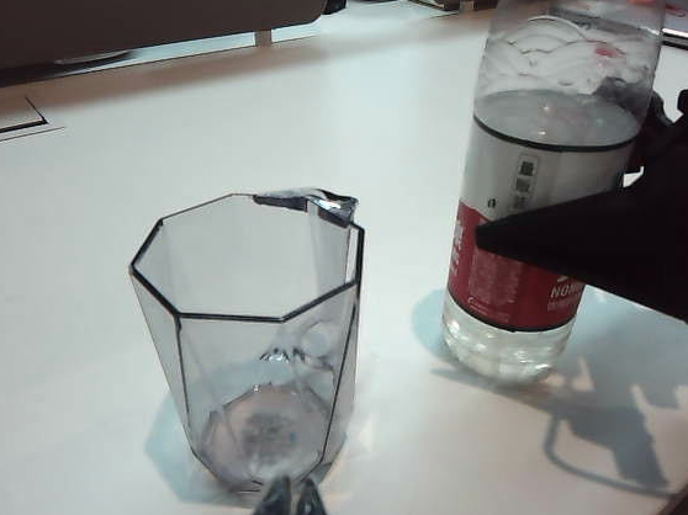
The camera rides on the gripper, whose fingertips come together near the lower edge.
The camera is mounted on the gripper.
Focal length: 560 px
The bottle located at column 569, row 62 is positioned to the gripper's right.
Along where the gripper points, the separation between its tips and the bottle located at column 569, row 62 is fourteen centimetres.
